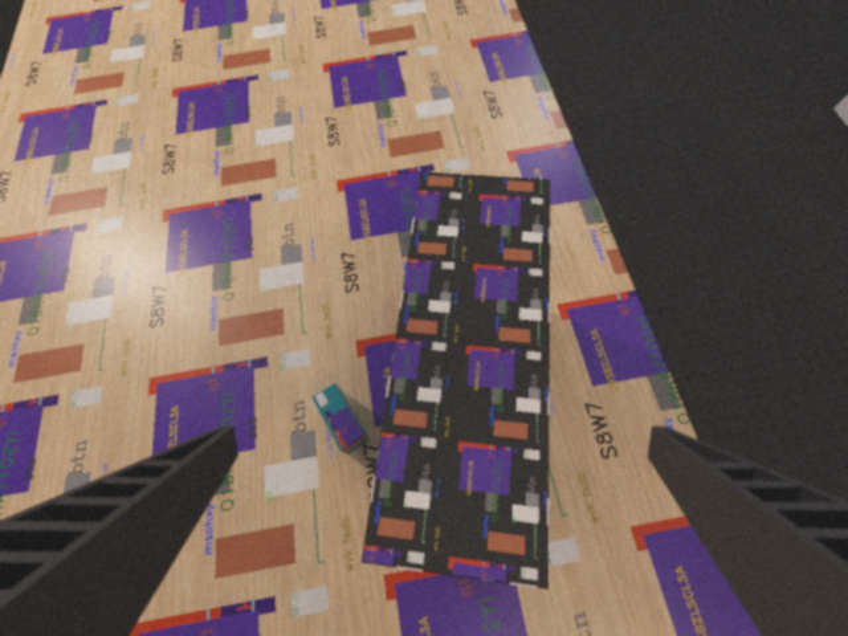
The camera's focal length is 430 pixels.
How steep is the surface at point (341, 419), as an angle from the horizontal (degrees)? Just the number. 0
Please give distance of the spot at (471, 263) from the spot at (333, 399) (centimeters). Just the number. 18.3
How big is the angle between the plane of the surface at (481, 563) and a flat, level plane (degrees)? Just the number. 0
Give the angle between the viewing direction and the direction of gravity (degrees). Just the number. 23
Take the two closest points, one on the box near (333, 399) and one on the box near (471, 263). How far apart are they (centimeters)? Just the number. 3.5
